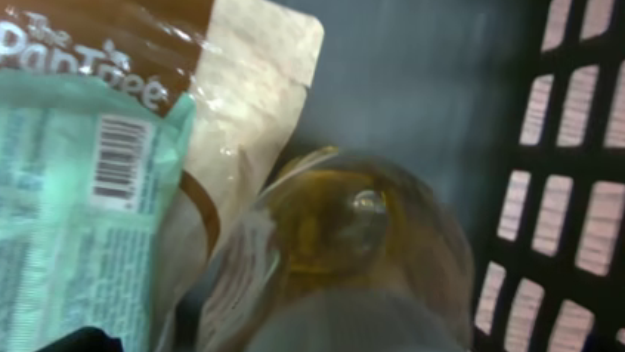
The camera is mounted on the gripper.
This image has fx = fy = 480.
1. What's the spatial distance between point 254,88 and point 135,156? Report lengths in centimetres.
5.4
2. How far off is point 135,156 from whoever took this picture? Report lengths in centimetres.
15.4
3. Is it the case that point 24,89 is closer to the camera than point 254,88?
yep
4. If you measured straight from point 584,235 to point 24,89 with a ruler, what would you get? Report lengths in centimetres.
17.3
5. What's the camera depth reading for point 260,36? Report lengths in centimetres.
18.7
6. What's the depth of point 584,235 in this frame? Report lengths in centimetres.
13.6
